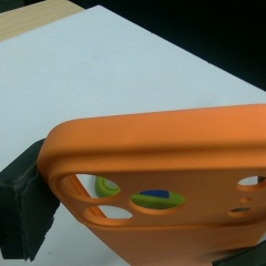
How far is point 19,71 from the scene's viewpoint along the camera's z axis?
31.4 centimetres

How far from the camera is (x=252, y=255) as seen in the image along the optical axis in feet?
0.361

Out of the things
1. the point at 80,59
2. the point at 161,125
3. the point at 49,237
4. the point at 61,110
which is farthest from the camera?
the point at 80,59

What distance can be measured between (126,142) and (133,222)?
42 millimetres

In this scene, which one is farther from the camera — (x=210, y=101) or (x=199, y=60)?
(x=199, y=60)

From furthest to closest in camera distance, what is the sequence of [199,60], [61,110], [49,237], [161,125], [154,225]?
[199,60], [61,110], [49,237], [154,225], [161,125]

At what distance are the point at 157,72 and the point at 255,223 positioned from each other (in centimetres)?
32.1

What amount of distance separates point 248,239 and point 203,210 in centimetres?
3.7

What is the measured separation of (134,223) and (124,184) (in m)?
0.030

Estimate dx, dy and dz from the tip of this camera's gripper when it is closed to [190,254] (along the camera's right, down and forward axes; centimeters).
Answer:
(1.6, 5.7, 1.4)

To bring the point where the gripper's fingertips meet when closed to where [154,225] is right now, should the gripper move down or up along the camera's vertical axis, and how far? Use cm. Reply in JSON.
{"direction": "down", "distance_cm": 2.7}

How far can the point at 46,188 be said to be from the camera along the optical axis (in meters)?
0.079

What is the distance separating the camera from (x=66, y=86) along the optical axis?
0.315 meters

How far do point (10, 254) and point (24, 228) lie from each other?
11mm

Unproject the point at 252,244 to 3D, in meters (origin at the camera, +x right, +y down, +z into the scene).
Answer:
(0.056, 0.052, 0.109)

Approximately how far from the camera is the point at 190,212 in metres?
0.079

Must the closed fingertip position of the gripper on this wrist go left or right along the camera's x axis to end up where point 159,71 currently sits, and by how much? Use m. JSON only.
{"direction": "right", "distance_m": 0.027}

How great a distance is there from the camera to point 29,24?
0.429m

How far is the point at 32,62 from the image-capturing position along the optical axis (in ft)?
1.086

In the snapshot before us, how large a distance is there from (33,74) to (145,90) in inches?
5.88

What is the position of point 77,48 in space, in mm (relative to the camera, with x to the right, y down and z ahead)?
(-86, -131, 374)

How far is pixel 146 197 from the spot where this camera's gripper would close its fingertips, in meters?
0.125

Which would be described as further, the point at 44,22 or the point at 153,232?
the point at 44,22

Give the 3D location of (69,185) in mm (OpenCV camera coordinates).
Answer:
(-20, 16, 76)

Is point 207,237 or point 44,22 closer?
point 207,237

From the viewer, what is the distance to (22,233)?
0.228 ft

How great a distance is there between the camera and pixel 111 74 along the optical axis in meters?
0.349
